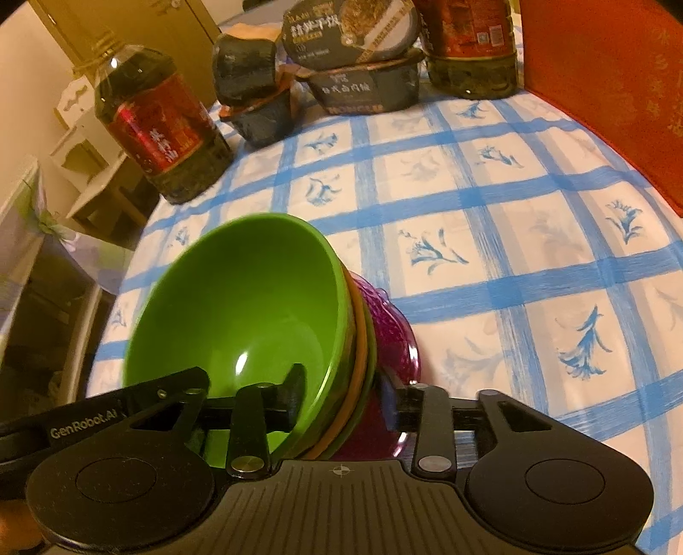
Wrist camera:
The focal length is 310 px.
Question: Would pixel (328, 103) be more than 1000 mm from the camera in this shot?
A) Yes B) No
Answer: B

Question: Would pixel (100, 388) be more than 200 mm from the camera in this shot?
A) No B) Yes
Answer: B

Question: Would pixel (477, 244) be more than 500 mm from the camera in this shot?
A) No B) Yes
Answer: A

